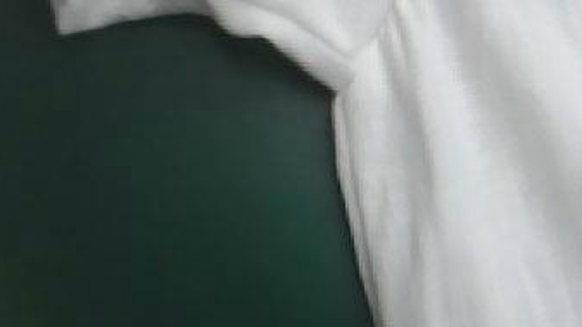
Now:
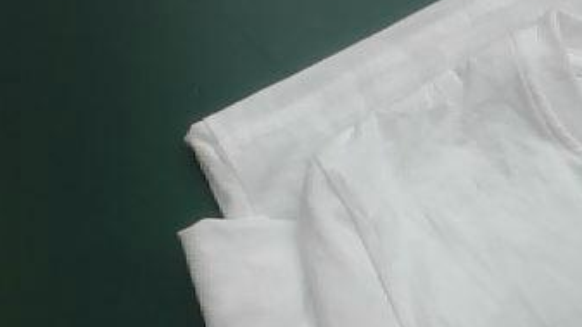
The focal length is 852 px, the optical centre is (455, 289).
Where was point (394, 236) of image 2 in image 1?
[489, 288]
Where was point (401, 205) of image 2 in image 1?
[514, 224]
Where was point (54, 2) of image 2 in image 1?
out of view
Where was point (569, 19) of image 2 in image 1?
out of view
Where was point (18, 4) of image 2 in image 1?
out of view
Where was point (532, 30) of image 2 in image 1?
out of view
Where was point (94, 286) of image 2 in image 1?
out of view
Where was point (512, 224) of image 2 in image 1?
out of view
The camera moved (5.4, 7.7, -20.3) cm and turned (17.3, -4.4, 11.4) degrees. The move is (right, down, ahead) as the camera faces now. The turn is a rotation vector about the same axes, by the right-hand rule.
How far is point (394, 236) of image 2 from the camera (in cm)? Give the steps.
Same point in image 1: (489, 288)
Lens distortion: small
With the camera's turn undone = (489, 288) rotated by (-17.3, 4.4, -11.4) degrees = (584, 538)
Parallax in y = 538 - 236 = 302 px
Pixels from centre = 538 - 289 = 249 px
Depth = (focal length * move down - pixels from centre * move ahead) / parallax = (852 * 7.7 - 249 * (-20.3)) / 302 = (6560.4 - (-5054.7)) / 302 = 11615.1 / 302 = 38.5 cm
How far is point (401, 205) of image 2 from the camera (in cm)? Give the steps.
Same point in image 1: (514, 224)
Lens distortion: small
With the camera's turn undone = (514, 224) rotated by (-17.3, 4.4, -11.4) degrees = (594, 466)
Parallax in y = 466 - 205 = 261 px
Pixels from centre = 466 - 289 = 177 px
Depth = (focal length * move down - pixels from centre * move ahead) / parallax = (852 * 7.7 - 177 * (-20.3)) / 261 = (6560.4 - (-3593.1)) / 261 = 10153.5 / 261 = 38.9 cm
